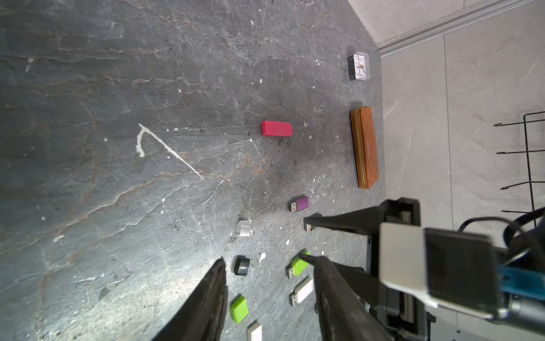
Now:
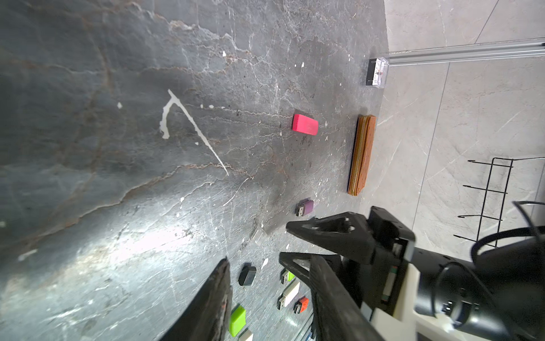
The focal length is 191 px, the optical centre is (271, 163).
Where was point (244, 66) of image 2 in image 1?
[200, 95]
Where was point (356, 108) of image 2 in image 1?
[344, 104]
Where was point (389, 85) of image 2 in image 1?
[387, 73]
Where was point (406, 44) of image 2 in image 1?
[392, 32]
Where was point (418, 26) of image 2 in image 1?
[396, 12]
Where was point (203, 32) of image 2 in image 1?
[159, 80]
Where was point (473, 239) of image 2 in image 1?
[529, 212]
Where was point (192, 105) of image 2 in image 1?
[159, 131]
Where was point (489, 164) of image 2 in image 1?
[521, 123]
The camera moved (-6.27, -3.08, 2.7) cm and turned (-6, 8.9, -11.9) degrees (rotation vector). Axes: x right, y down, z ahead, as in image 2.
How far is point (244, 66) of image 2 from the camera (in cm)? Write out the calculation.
In image 1: (200, 95)
Lens distortion: small, but non-square pixels can throw off triangulation
Depth by eye ≈ 14.4 cm
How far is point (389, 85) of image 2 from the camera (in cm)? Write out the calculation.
In image 1: (387, 73)
Lens distortion: small, but non-square pixels can throw off triangulation
Depth by eye ≈ 76.2 cm
